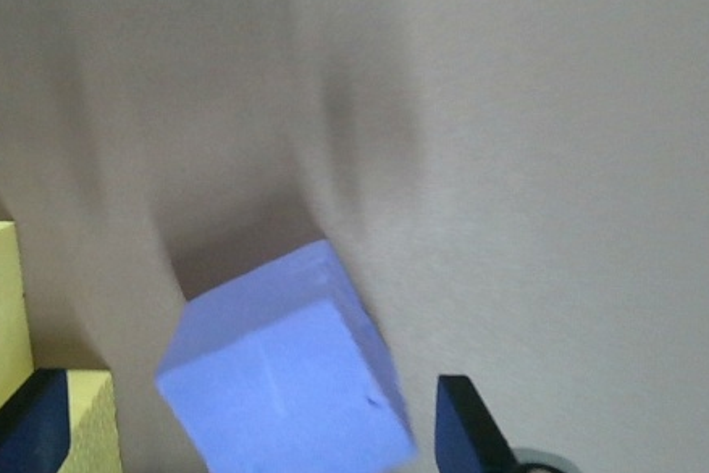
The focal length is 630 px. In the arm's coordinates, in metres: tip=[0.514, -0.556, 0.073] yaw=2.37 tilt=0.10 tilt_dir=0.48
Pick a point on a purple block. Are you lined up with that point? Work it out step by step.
Purple block: at (278, 380)
Where the gripper would land: (253, 406)
Offset right in the image ≈ 0.007 m
Offset up in the image ≈ 0.008 m
Image right, in the arm's axes = (cos(yaw), sin(yaw)) = (cos(2.37), sin(2.37)) = (-0.717, 0.697)
Image up, in the arm's axes = (-sin(yaw), cos(yaw)) = (-0.697, -0.717)
Move = offset right × image right + offset up × image up = 0.007 × (-0.717, 0.697) + 0.008 × (-0.697, -0.717) = (-0.011, -0.001) m
Target = tip + move = (0.514, -0.556) + (-0.011, -0.001) = (0.503, -0.557) m
Length of the move = √((-0.011)² + (-0.001)²) = 0.011 m
Lined up (within 0.02 m)? 0.011 < 0.02, so yes
